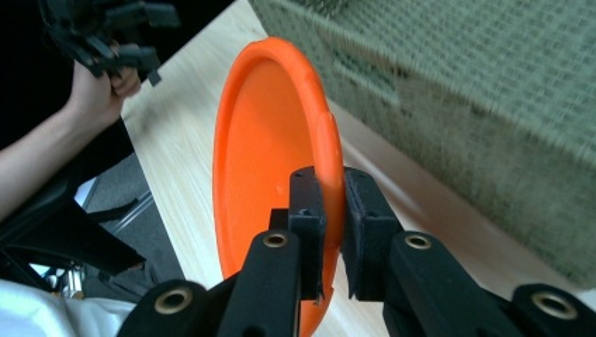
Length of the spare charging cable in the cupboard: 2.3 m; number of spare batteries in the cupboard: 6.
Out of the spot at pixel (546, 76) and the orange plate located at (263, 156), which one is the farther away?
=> the spot at pixel (546, 76)
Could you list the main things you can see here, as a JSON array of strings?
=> ["round, shallow plastic item", "black gripper jaws", "large container", "light wooden tabletop", "person's hand and forearm", "black device held in the hand", "white fabric"]
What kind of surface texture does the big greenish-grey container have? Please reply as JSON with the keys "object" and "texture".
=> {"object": "greenish-grey container", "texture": "woven"}
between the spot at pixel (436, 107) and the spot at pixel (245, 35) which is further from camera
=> the spot at pixel (245, 35)
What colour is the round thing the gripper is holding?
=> The round thing in the gripper is orange.
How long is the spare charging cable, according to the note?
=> The spare charging cable is 2.3 m long.
